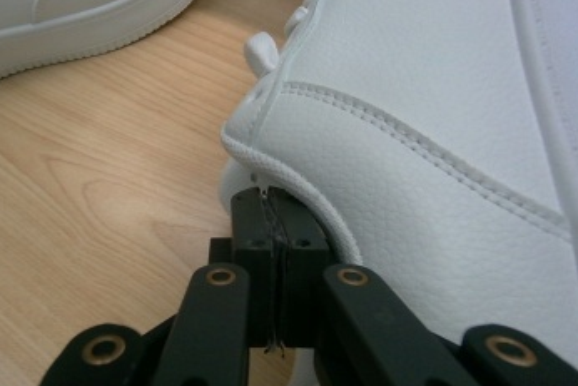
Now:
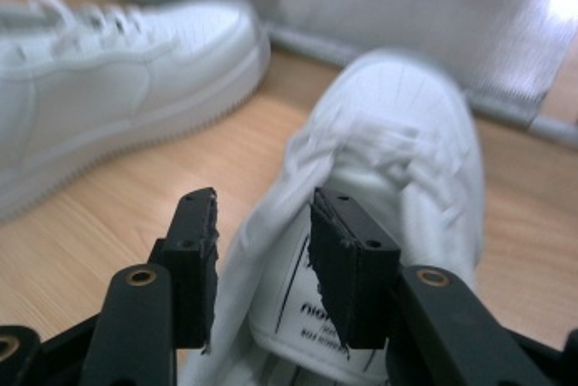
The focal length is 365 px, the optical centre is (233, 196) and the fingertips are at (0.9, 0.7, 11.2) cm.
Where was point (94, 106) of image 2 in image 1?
out of view
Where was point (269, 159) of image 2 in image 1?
[214, 81]
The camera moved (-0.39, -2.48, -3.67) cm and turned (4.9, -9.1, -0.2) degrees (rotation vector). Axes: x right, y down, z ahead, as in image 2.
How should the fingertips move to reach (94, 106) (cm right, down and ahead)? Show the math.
Same point in image 1: out of view, so can't triangulate
Depth by eye ≈ 23.7 cm
Right of the camera = (x - centre x) · depth / focal length = (94 - 233) · 23.7 / 365 = -9.0 cm
Down from the camera = (y - centre y) · depth / focal length = (106 - 196) · 23.7 / 365 = -5.8 cm
From the fingertips = (right, down, depth) - fingertips = (-9.0, -5.8, 23.7) - (0.9, 0.7, 11.2) = (-9.9, -6.5, 12.5) cm
Would the fingertips close on that exact spot? no
